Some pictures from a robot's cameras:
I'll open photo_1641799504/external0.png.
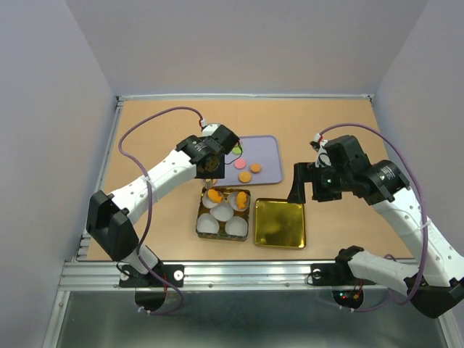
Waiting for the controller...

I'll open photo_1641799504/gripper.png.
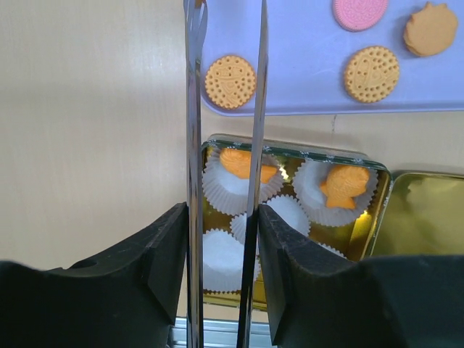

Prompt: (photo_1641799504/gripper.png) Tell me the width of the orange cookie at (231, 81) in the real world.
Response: 4.7 centimetres.

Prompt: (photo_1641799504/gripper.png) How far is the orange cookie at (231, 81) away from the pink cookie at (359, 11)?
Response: 12.4 centimetres.

